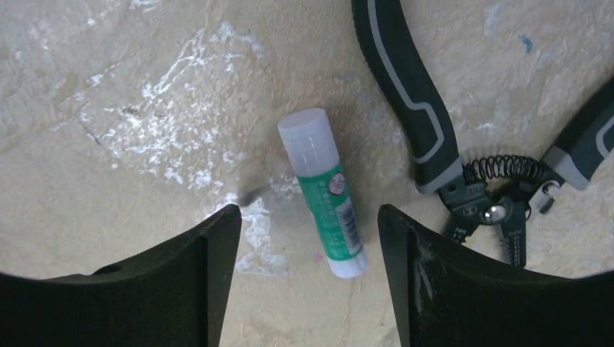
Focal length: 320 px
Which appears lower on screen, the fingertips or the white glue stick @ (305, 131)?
The fingertips are lower in the image.
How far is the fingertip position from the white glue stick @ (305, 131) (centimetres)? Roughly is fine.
Around 5 cm, I'd say.
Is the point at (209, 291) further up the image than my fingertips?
No.
